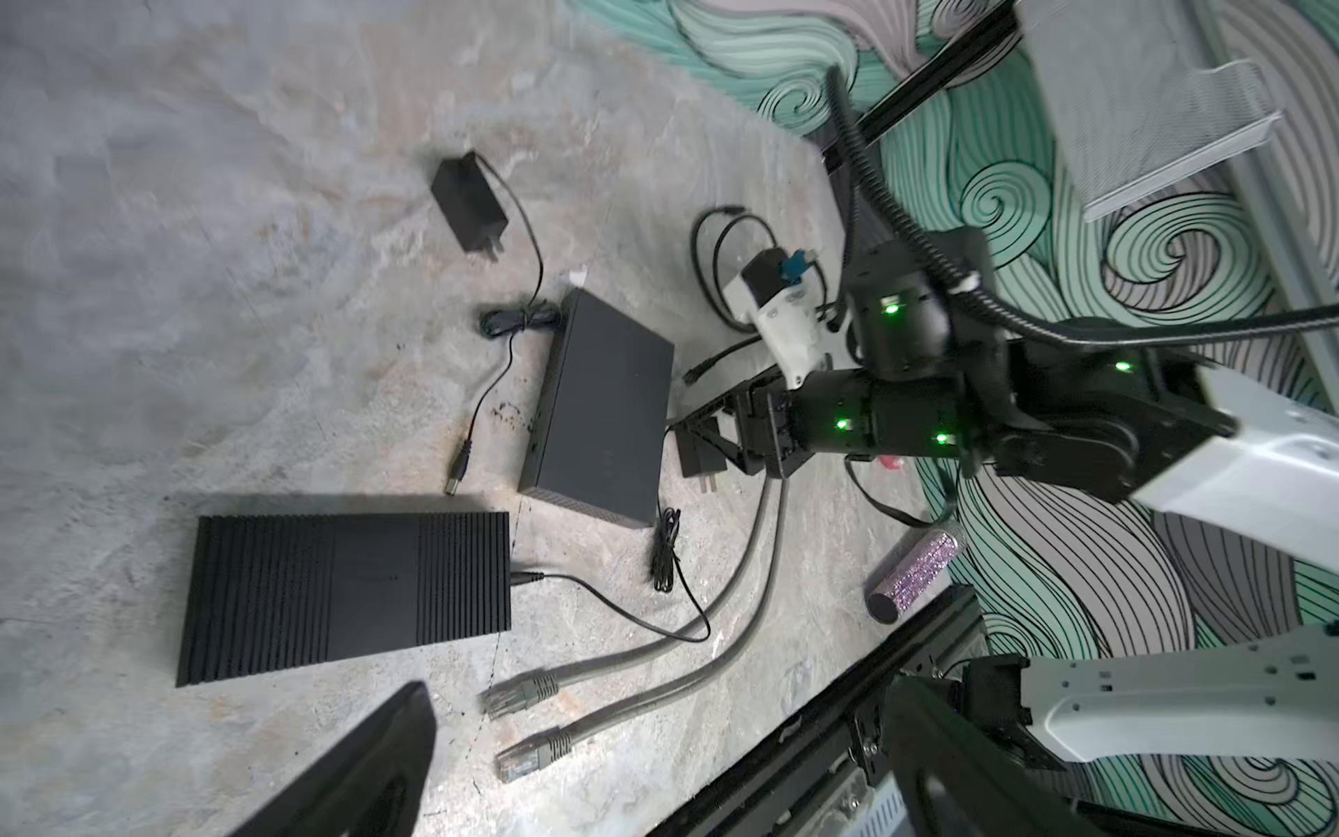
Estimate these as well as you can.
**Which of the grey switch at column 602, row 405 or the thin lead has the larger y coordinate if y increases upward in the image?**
The grey switch.

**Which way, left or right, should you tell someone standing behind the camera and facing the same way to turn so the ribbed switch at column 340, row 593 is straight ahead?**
Left.

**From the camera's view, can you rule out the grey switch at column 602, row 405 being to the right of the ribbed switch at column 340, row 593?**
No.

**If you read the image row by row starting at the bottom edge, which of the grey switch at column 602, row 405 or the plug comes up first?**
The plug.

